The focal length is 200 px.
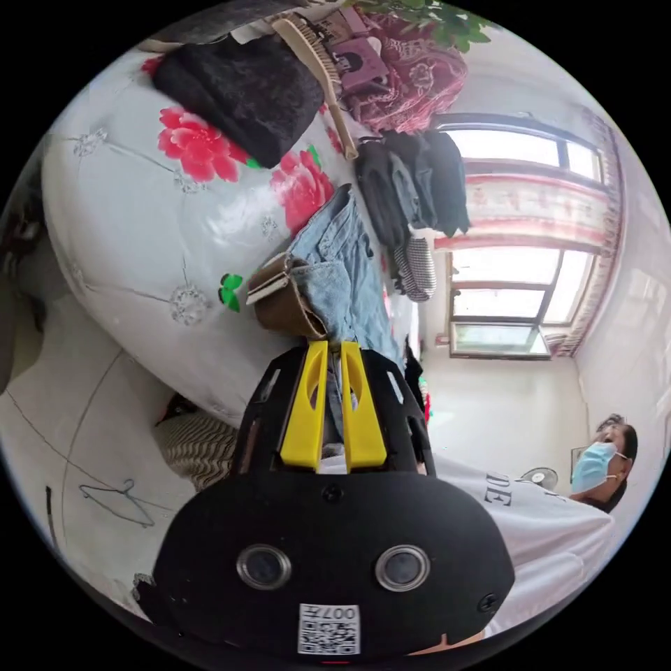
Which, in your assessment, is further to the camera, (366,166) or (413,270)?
(413,270)

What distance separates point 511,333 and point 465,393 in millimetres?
1233

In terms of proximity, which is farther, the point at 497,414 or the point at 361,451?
the point at 497,414

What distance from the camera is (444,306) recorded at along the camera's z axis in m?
2.289

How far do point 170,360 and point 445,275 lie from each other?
8.148 ft

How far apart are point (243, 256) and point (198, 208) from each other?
2.62 inches

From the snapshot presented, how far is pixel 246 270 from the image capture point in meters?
0.182

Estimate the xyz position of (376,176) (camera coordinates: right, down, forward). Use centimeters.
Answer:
(11.5, -47.6, 44.6)

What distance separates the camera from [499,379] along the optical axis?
6.905 ft

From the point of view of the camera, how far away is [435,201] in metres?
0.520

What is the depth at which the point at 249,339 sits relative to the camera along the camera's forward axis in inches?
7.45

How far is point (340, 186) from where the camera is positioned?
37.0 centimetres

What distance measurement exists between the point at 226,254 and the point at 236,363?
105 millimetres

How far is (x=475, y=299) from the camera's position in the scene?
7.537 feet

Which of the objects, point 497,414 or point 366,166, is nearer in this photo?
point 366,166

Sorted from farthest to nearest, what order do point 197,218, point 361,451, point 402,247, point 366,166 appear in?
point 402,247 → point 366,166 → point 197,218 → point 361,451

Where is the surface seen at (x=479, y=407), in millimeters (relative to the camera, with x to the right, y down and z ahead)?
(1854, 850, 2073)

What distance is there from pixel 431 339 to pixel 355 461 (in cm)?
295.8

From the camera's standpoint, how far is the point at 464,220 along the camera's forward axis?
55.6 cm

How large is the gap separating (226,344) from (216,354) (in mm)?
14

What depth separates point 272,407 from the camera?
0.253 ft

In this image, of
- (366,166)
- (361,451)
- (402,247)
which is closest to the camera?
(361,451)

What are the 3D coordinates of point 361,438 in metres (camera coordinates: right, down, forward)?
(0.009, 0.036, 0.068)
